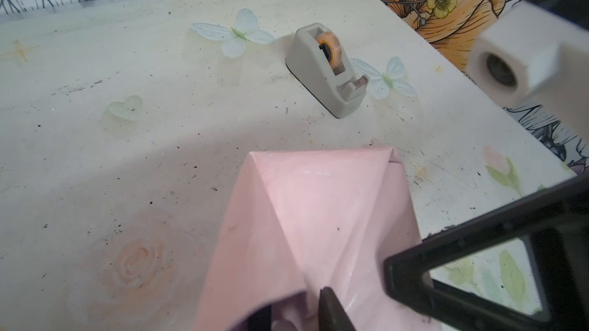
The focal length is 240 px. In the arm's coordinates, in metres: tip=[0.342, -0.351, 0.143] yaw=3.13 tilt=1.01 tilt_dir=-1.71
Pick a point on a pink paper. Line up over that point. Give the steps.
Pink paper: at (312, 249)
Spot straight below the gripper: (252, 313)
Gap right in the picture ≈ 0.013 m
Gap up in the picture ≈ 0.020 m
Picture right, in the arm's axes = (cos(yaw), sin(yaw)) = (cos(3.13), sin(3.13)) = (-1.000, 0.012)
Picture up, in the arm's axes = (-sin(yaw), cos(yaw)) = (-0.012, -1.000)
Move = gap right * picture right + gap up * picture up = 0.013 * (-1.000, 0.012) + 0.020 * (-0.012, -1.000) = (-0.013, -0.020) m
Goal = tip + move = (0.342, -0.351) + (-0.013, -0.020) = (0.329, -0.371) m
Distance to move = sqrt((-0.013)^2 + (-0.020)^2) = 0.024 m
Lined up before moving (within 0.02 m)? 0.024 >= 0.02, so no
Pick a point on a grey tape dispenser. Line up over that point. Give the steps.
Grey tape dispenser: at (317, 62)
Spot straight below the gripper: (252, 313)
Gap right in the picture ≈ 0.063 m
Gap up in the picture ≈ 0.259 m
Picture right, in the arm's axes = (cos(yaw), sin(yaw)) = (cos(3.13), sin(3.13)) = (-1.000, 0.012)
Picture up, in the arm's axes = (-sin(yaw), cos(yaw)) = (-0.012, -1.000)
Move = gap right * picture right + gap up * picture up = 0.063 * (-1.000, 0.012) + 0.259 * (-0.012, -1.000) = (-0.066, -0.258) m
Goal = tip + move = (0.342, -0.351) + (-0.066, -0.258) = (0.276, -0.609) m
Distance to move = sqrt((-0.066)^2 + (-0.258)^2) = 0.266 m
Lined up before moving (within 0.02 m)? 0.266 >= 0.02, so no
